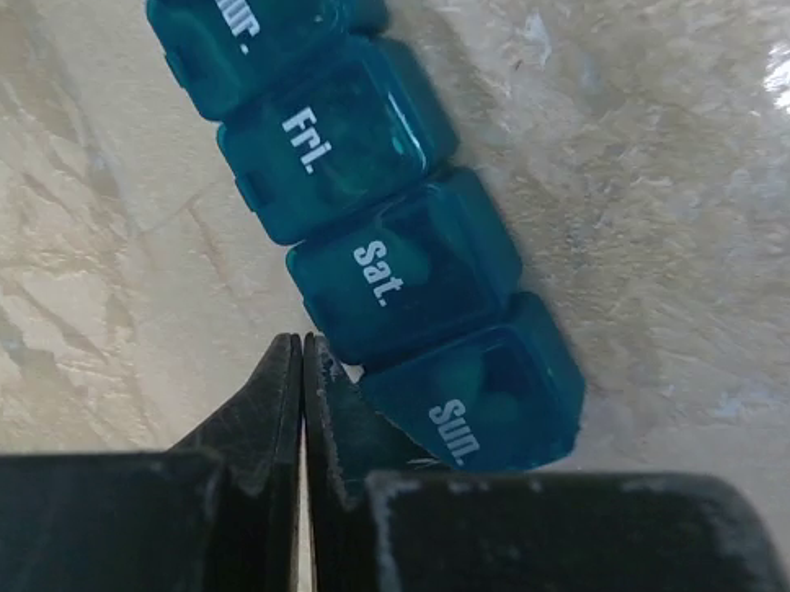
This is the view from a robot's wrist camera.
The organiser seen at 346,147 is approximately 1.0 inches in width.
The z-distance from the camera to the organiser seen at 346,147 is 4.6 inches.
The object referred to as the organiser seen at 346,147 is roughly 1.7 inches long.
